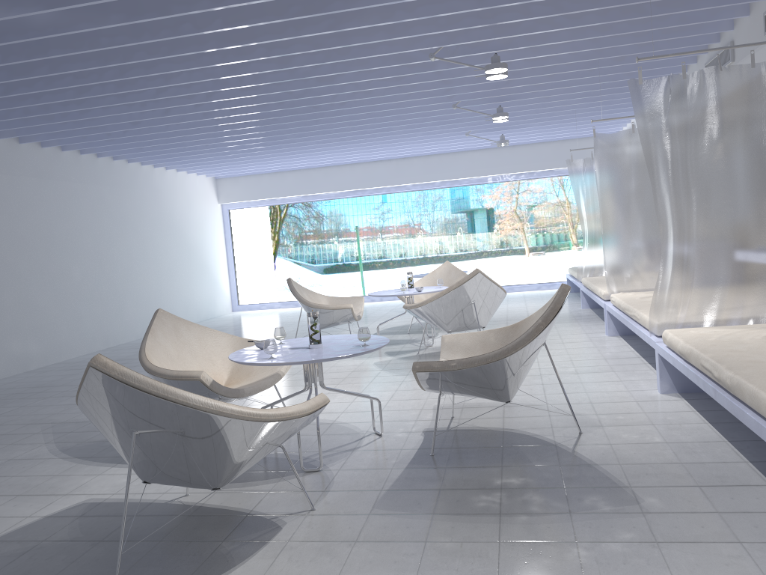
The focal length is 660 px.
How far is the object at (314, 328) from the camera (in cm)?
338.5
